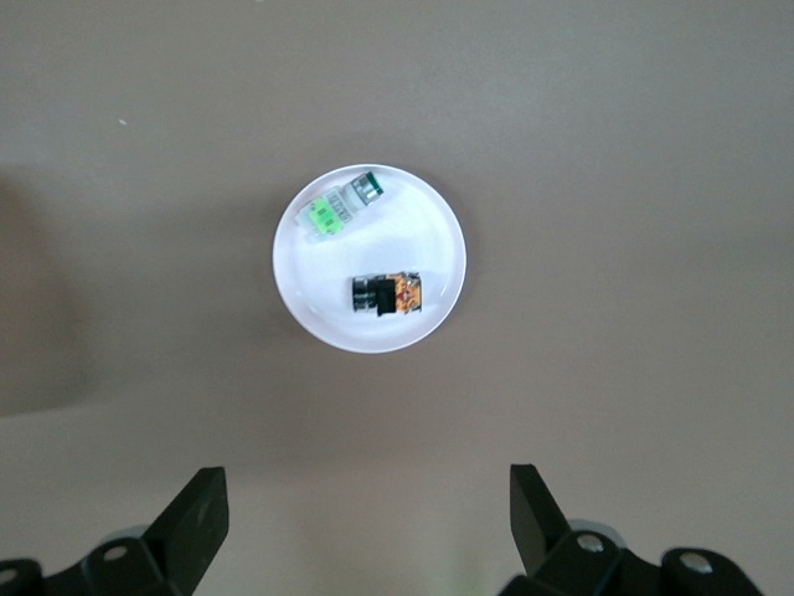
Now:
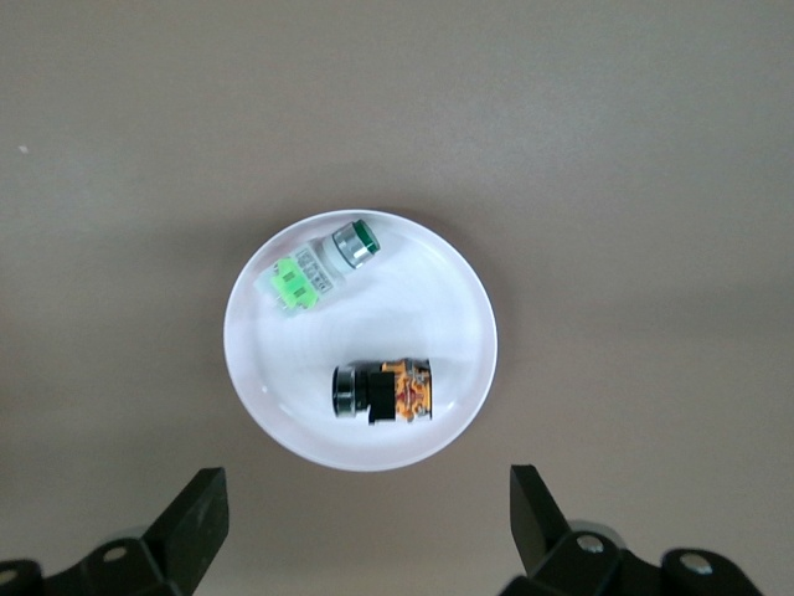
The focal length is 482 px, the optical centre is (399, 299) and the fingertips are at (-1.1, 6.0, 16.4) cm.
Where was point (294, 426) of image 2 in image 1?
[321, 322]
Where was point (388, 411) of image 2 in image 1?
[391, 307]
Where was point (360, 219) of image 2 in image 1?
[370, 171]
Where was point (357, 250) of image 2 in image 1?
[369, 192]
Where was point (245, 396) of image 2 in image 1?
[288, 300]
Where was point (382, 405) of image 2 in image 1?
[387, 302]
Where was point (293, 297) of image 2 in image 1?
[324, 226]
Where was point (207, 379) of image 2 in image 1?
[258, 291]
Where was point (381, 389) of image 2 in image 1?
[386, 291]
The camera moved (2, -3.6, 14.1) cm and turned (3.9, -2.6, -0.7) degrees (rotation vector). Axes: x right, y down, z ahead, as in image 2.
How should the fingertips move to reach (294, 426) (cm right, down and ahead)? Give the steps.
Match in image 1: (321, 322)
Lens distortion: small
Corrected for the turn = (321, 322) rotated by (-3.9, 2.6, 0.7) degrees = (342, 354)
Shift in y = 354 - 426 = -72 px
Pixels from centre = 354 - 299 = 55 px
Depth = (focal length * move down - pixels from centre * move ahead) / shift = (482 * (-3.6) - 55 * 14.1) / (-72) = (-1735.2 - 775.5) / (-72) = -2510.7 / (-72) = 34.9 cm
Right of the camera = (x - centre x) * depth / focal length = (294 - 399) * 34.9 / 482 = -7.6 cm
Down from the camera = (y - centre y) * depth / focal length = (426 - 299) * 34.9 / 482 = 9.2 cm
From the fingertips = (right, down, depth) - fingertips = (-7.6, 9.2, 34.9) - (-1.1, 6.0, 16.4) = (-6.5, 3.2, 18.5) cm
Is that point where the fingertips would close? no
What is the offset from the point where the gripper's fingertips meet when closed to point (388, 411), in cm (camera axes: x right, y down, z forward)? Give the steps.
Match in image 1: (391, 307)
Lens distortion: small
Corrected for the turn = (391, 307) rotated by (-3.9, 2.6, 0.7) degrees = (413, 340)
Shift in y = 340 - 411 = -71 px
Pixels from centre = 340 - 299 = 41 px
Depth = (focal length * move down - pixels from centre * move ahead) / shift = (482 * (-3.6) - 41 * 14.1) / (-71) = (-1735.2 - 578.1) / (-71) = -2313.3 / (-71) = 32.6 cm
Right of the camera = (x - centre x) * depth / focal length = (388 - 399) * 32.6 / 482 = -0.7 cm
Down from the camera = (y - centre y) * depth / focal length = (411 - 299) * 32.6 / 482 = 7.6 cm
From the fingertips = (right, down, depth) - fingertips = (-0.7, 7.6, 32.6) - (-1.1, 6.0, 16.4) = (0.4, 1.6, 16.2) cm
Is that point where the fingertips would close? no
